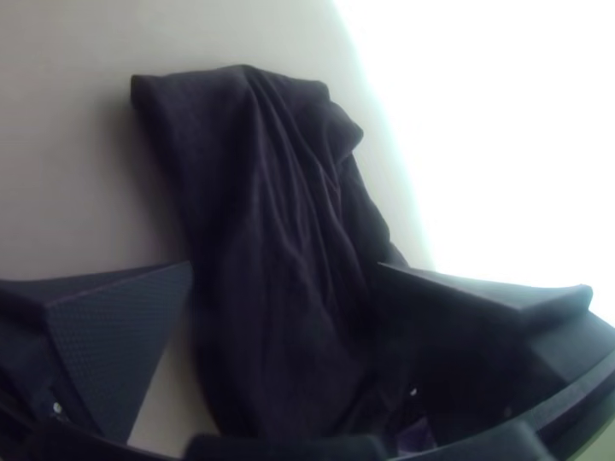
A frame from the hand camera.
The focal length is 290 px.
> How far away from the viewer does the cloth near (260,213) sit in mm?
about 155 mm
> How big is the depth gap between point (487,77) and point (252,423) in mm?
about 304 mm
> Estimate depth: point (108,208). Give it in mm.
about 125 mm
